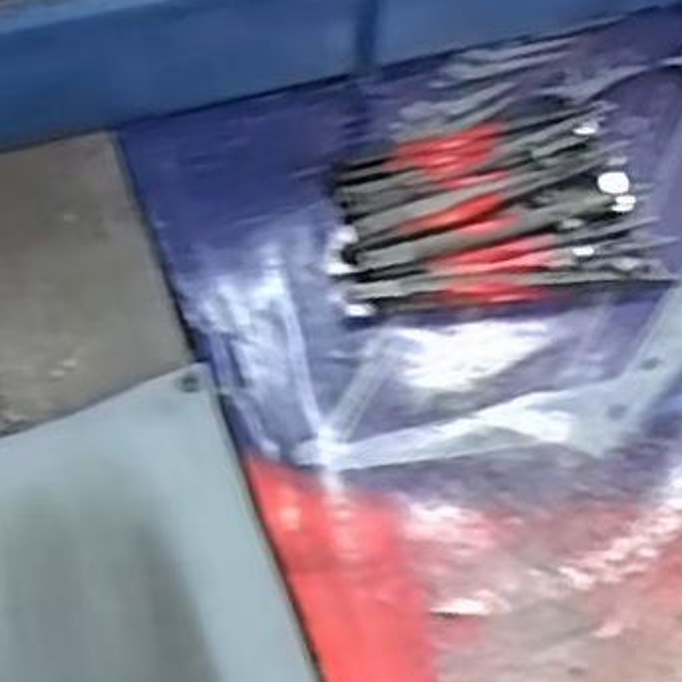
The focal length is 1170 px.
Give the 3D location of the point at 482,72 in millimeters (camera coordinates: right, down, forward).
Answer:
(57, -108, 460)

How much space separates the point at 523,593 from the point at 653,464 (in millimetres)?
61

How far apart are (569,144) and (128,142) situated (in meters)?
0.164

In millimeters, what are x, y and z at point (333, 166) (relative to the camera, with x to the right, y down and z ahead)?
(-3, -66, 433)

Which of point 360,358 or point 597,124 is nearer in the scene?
point 360,358

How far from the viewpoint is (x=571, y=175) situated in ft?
1.355

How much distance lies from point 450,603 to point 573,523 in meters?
0.046

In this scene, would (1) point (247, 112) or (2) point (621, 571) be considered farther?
(1) point (247, 112)

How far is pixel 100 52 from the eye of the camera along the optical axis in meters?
0.386

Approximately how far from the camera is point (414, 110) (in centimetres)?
44.6

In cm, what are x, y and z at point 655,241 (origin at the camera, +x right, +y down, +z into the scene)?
(11.2, -3.5, 41.2)

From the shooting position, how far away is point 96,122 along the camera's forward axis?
42.9cm

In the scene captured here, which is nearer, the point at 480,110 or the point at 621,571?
the point at 621,571

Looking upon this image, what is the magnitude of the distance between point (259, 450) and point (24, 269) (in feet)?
0.356

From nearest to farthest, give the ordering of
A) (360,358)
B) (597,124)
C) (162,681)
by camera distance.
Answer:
(162,681) < (360,358) < (597,124)

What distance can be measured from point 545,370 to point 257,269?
104 mm

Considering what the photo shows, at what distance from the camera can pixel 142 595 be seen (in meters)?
0.342

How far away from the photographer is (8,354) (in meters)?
0.388

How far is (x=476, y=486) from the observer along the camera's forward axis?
0.369 metres

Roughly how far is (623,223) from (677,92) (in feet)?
0.272

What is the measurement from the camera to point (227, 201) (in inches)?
16.54

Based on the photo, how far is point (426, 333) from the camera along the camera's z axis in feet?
1.305

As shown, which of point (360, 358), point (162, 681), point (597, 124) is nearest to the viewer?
point (162, 681)
